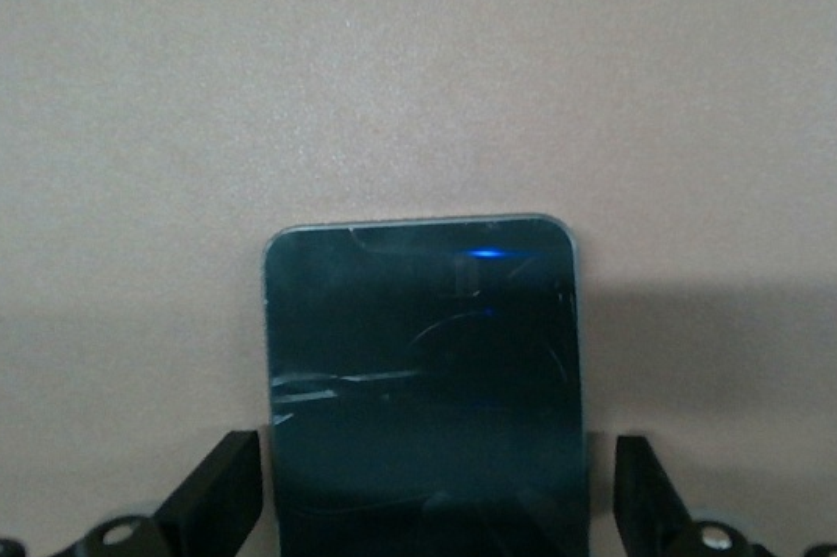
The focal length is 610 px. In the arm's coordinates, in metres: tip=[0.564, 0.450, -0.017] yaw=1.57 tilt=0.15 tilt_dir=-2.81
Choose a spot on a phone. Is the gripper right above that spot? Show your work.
Phone: pixel (428, 450)
Spot straight below the gripper: (443, 449)
Offset right in the image ≈ -0.001 m
Offset up in the image ≈ 0.008 m
Image right, in the arm's axes = (cos(yaw), sin(yaw)) = (cos(1.57), sin(1.57)) = (0.001, 1.000)
Image up, in the arm's axes = (-sin(yaw), cos(yaw)) = (-1.000, 0.001)
Move = offset right * image right + offset up * image up = -0.001 * (0.001, 1.000) + 0.008 * (-1.000, 0.001) = (-0.008, -0.001) m
New position = tip + move = (0.564, 0.450) + (-0.008, -0.001) = (0.556, 0.449) m
Length of the move = sqrt((-0.008)^2 + (-0.001)^2) = 0.008 m
Lined up (within 0.02 m)? 0.008 < 0.02, so yes
